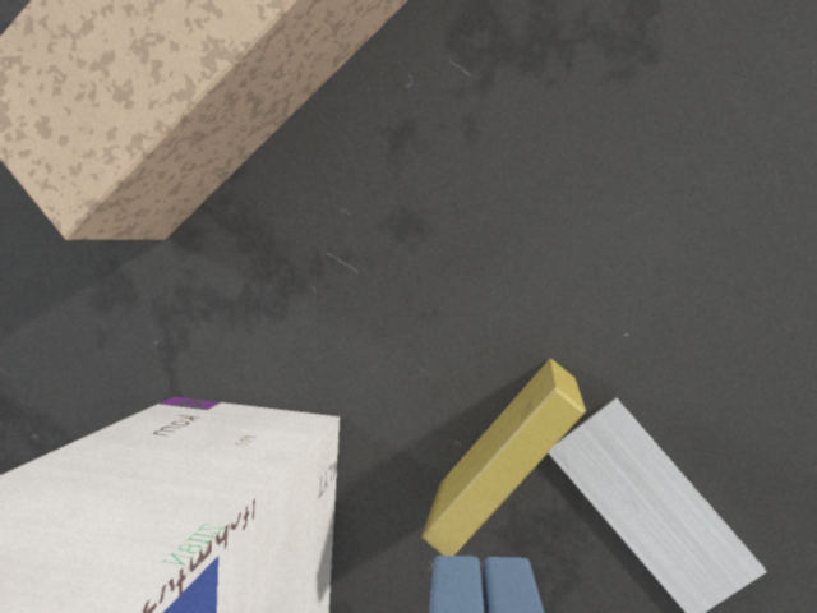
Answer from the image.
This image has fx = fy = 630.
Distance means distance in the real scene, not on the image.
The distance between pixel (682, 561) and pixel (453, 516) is 0.078 metres.
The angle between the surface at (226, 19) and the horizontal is 0°.
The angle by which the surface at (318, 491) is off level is 90°.
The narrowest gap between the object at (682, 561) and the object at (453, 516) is 0.008 metres.
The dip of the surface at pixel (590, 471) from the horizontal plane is 0°.
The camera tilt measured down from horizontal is 78°.
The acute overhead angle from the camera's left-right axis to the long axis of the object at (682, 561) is 49°.
